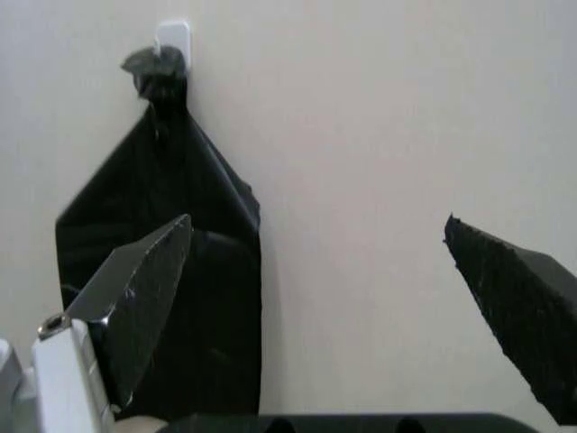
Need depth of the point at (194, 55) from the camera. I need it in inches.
15.6 inches.

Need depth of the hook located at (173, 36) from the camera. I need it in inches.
15.5 inches.

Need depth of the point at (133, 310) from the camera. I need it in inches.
3.1 inches.

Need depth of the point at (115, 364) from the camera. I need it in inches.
2.8 inches.

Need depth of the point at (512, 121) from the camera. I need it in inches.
12.3 inches.

